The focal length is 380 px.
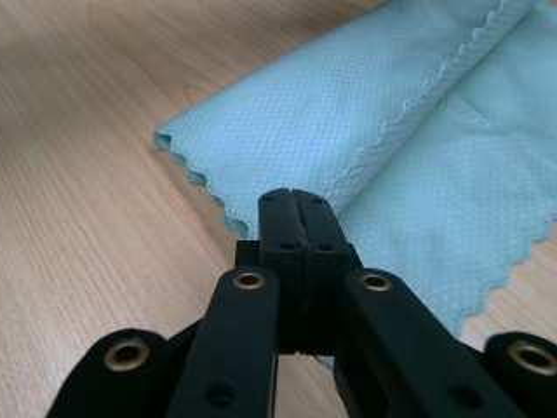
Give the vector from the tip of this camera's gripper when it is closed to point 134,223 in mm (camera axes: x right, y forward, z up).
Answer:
(-59, 31, 1)

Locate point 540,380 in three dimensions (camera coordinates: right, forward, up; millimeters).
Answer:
(36, 54, -24)

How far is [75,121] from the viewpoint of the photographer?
0.181 metres

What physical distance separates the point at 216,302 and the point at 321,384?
0.198ft

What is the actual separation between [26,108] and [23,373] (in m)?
0.138

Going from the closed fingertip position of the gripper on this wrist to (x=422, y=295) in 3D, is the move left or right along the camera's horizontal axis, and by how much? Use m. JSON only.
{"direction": "right", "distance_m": 0.037}

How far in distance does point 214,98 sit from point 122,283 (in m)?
0.087

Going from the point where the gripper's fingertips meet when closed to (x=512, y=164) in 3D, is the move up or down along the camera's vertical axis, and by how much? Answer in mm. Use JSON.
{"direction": "up", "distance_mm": 25}

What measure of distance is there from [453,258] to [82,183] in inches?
5.68

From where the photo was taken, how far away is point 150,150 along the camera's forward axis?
168 millimetres

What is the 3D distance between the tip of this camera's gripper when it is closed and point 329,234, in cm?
2.8

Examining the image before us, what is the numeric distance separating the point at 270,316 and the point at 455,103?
0.160 m

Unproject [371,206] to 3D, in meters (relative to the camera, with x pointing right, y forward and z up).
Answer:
(0.033, 0.138, 0.001)

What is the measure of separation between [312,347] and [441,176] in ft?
0.342

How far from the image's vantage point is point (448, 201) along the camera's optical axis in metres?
0.149

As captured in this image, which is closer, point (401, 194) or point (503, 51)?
point (401, 194)

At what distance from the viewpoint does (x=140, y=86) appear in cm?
19.7

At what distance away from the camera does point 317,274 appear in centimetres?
7.9

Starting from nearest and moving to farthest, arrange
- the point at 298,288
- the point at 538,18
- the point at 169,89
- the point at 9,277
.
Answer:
the point at 298,288, the point at 9,277, the point at 169,89, the point at 538,18

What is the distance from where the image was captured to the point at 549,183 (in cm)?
15.2

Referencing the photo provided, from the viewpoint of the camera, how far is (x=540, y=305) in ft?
0.405

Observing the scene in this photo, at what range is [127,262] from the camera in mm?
134

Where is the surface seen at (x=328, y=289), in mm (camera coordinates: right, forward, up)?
(10, 79, -17)

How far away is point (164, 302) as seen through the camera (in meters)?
0.125

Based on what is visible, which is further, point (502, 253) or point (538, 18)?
point (538, 18)

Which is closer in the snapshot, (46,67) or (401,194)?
(401,194)

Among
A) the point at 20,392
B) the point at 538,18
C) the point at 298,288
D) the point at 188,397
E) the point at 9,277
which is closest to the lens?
the point at 188,397
